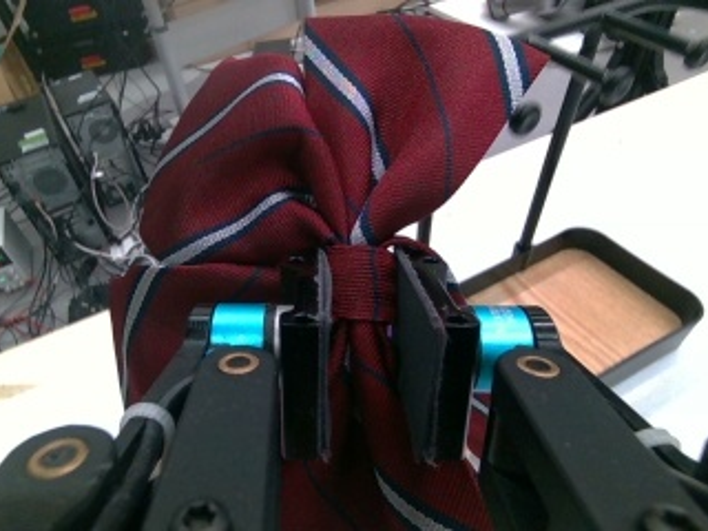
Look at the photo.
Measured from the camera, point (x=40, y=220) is 49 in away.
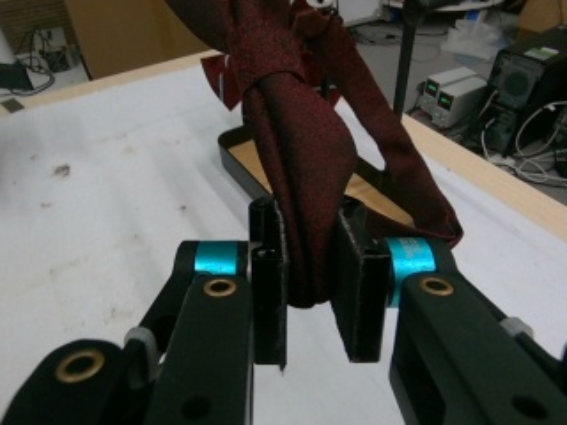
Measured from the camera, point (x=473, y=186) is 15 in away.
